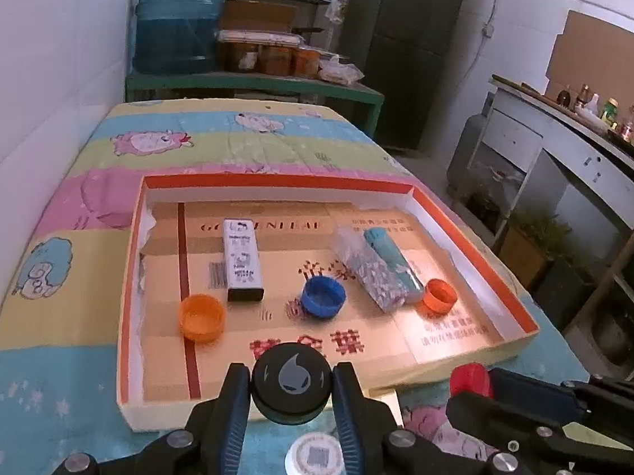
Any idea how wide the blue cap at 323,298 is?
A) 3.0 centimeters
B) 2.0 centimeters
A
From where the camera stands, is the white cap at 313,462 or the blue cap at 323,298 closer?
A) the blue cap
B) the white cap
B
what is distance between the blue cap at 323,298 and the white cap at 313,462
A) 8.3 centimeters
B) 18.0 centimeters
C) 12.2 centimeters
C
